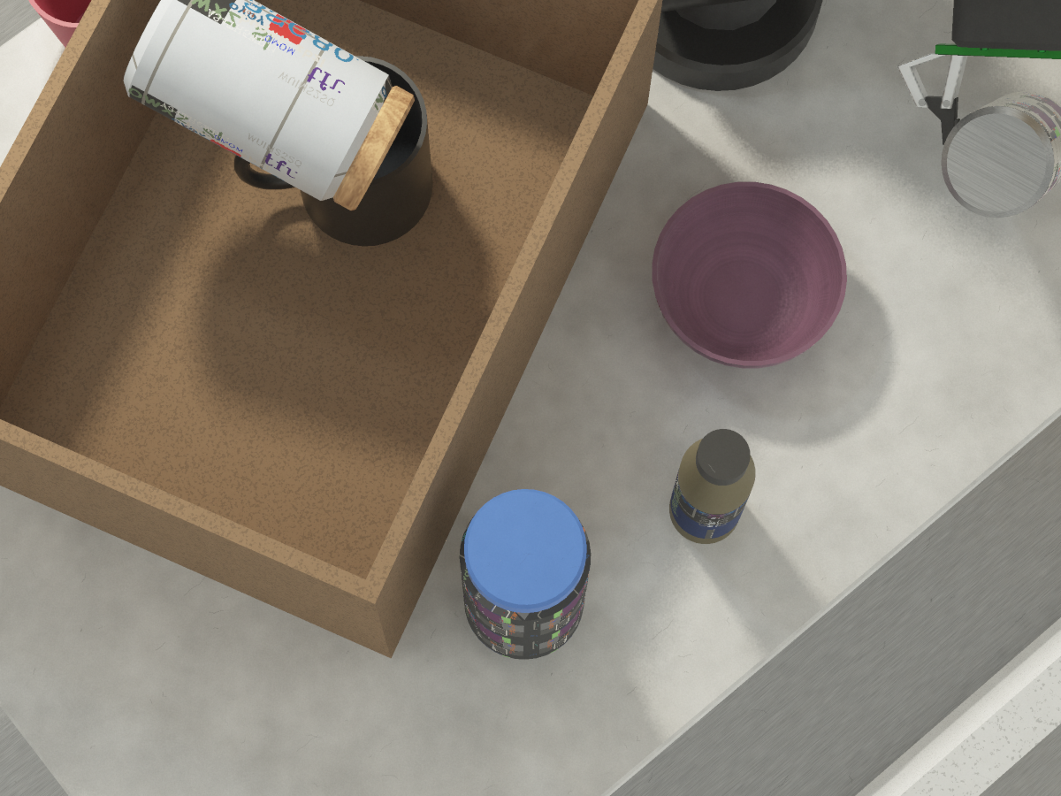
> Between the jar located at x=269, y=94 and the bowl located at x=749, y=274, how far is it? Tell me briefly.
approx 35 cm
> Estimate the distance from the camera to the can located at x=1004, y=155. Tell me briefly.
Estimated at 132 cm.
> Depth reading at pixel x=333, y=264? Answer in a sentence.
I'd say 144 cm.
